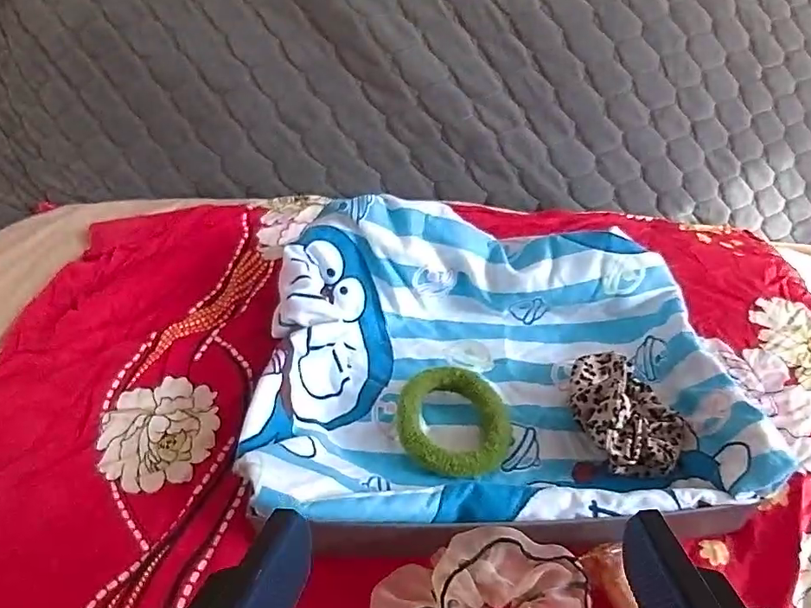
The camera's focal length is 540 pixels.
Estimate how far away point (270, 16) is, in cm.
46.6
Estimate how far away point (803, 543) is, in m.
0.292
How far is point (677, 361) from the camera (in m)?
0.378
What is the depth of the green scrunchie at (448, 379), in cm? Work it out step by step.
Actual size ≈ 6.9 cm
Edge pixels: (396, 422), (508, 422)
Size in the image = 508 - 396 = 112 px
Distance from the camera = focal length × actual size / size in the image = 540 × 6.9 / 112 = 33.3 cm
